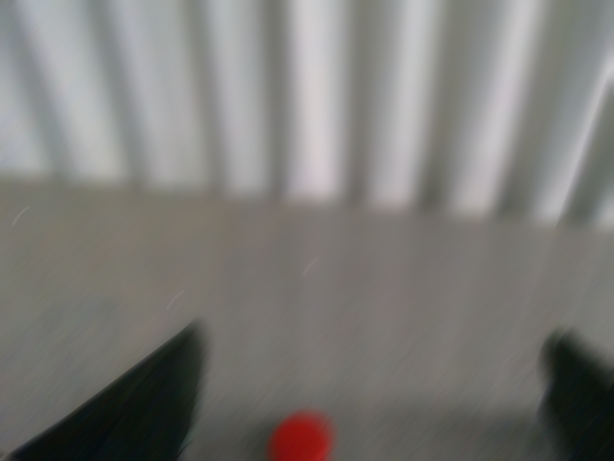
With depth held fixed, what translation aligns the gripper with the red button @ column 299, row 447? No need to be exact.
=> left by 30 mm, down by 163 mm
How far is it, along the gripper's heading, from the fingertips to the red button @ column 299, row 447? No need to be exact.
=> 85 mm
